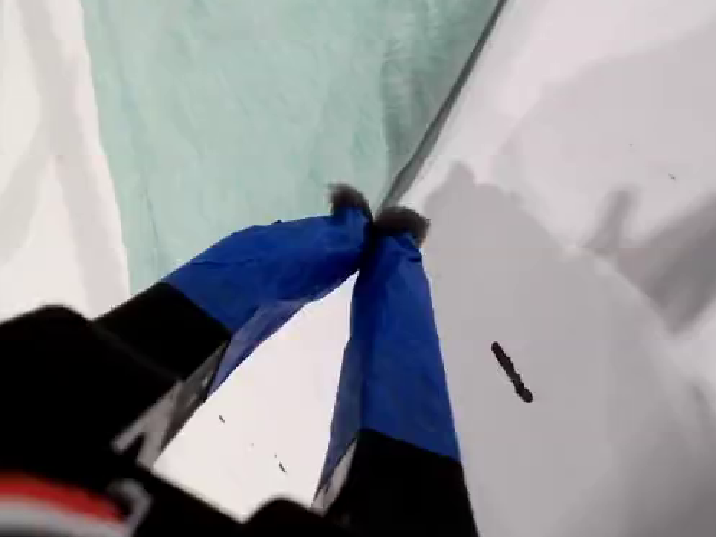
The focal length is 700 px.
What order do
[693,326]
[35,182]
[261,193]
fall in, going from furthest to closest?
[35,182] → [261,193] → [693,326]

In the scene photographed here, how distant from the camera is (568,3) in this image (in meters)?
0.209

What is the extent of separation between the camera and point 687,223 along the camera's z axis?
18.6 cm

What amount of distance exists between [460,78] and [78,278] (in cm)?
26.2

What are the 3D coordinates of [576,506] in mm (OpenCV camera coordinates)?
(64, 70, 205)

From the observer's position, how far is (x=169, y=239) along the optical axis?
33.9 centimetres

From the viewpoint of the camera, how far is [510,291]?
22.0cm

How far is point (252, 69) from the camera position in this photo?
29.5 cm

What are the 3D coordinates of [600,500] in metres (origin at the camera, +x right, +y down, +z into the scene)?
(0.069, 0.066, 0.200)

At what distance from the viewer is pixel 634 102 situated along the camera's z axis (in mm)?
196

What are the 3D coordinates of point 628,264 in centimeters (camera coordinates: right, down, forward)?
(7.5, -0.1, 19.6)

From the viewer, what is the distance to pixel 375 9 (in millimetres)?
248

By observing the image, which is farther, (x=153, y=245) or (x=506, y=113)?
(x=153, y=245)

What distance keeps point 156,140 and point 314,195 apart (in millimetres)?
114

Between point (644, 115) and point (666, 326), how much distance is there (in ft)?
0.188

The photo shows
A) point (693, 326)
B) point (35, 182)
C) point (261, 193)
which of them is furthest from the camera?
point (35, 182)

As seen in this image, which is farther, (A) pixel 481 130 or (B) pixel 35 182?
(B) pixel 35 182

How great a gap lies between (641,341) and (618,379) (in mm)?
13

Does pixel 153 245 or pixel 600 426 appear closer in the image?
pixel 600 426

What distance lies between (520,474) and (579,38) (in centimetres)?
13.2

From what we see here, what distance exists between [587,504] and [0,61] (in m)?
0.448

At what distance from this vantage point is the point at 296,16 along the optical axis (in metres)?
0.276

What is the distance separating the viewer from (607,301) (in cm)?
20.0
